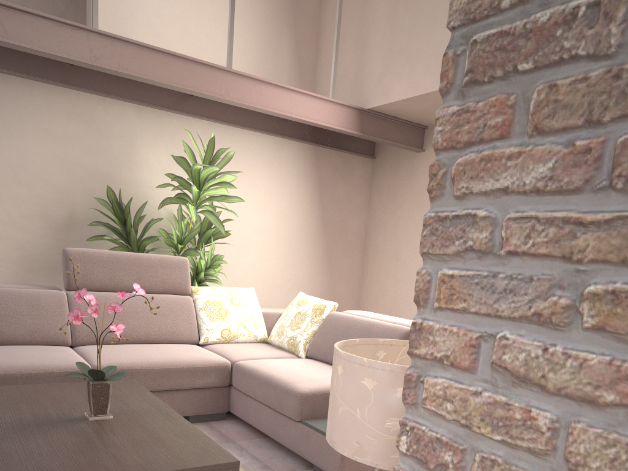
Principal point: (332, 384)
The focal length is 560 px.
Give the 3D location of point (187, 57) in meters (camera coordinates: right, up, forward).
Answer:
(-0.95, 2.14, 3.64)

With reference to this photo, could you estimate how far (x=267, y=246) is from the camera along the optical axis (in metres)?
5.09

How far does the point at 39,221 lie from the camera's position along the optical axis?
4016mm

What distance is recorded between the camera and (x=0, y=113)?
3.75 m

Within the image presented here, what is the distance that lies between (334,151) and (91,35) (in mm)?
2416

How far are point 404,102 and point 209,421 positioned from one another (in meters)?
2.83

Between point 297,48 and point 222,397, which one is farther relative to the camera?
point 297,48

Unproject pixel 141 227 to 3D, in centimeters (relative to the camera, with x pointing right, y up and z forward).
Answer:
(-152, 124, 443)

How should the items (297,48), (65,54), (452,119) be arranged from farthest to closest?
(297,48) > (65,54) > (452,119)

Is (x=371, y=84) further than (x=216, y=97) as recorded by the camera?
Yes

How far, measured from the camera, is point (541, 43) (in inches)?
25.9

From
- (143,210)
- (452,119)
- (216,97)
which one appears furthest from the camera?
(143,210)

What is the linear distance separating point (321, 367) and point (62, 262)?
5.59 ft

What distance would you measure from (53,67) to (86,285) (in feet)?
5.55

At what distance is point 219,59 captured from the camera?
4564 millimetres

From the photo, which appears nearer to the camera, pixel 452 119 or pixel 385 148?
pixel 452 119

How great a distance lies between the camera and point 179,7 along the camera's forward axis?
4.30 metres

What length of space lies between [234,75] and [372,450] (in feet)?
12.1

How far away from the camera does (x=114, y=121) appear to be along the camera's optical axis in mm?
4144

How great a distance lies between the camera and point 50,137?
3.94m

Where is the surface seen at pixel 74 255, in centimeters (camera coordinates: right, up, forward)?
(-157, 78, 337)

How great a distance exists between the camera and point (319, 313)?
3673mm

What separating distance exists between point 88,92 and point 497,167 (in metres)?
4.24
